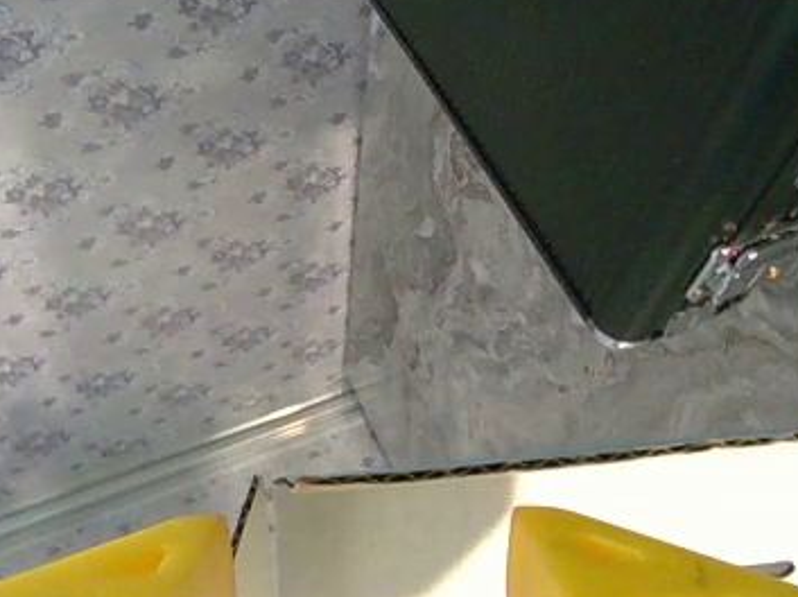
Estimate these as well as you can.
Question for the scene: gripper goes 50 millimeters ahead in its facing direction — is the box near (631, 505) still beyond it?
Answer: nope
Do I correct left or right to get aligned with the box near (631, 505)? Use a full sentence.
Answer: The box near (631, 505) is positioned to the gripper's right.
